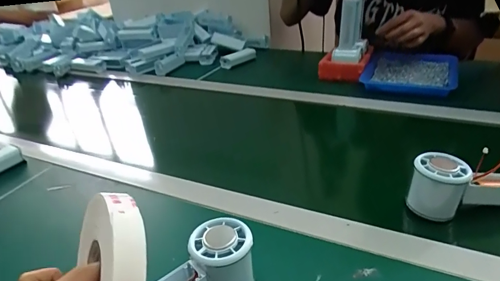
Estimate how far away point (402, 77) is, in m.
0.781
